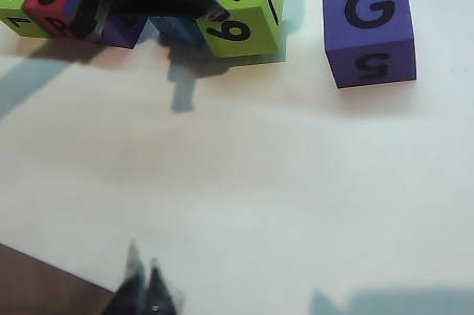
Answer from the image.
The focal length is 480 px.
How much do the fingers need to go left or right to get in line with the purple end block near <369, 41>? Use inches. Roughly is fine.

About 4 in to the right.

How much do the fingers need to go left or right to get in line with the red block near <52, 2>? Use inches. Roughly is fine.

About 5 in to the left.

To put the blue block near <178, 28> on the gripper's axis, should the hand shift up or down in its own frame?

Move down.

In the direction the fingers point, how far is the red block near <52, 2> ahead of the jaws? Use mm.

Roughly 345 mm ahead of the tips.

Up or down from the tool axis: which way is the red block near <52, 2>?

The gripper should go down.

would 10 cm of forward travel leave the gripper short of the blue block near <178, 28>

Yes.

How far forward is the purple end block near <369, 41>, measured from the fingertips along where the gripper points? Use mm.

200 mm ahead.

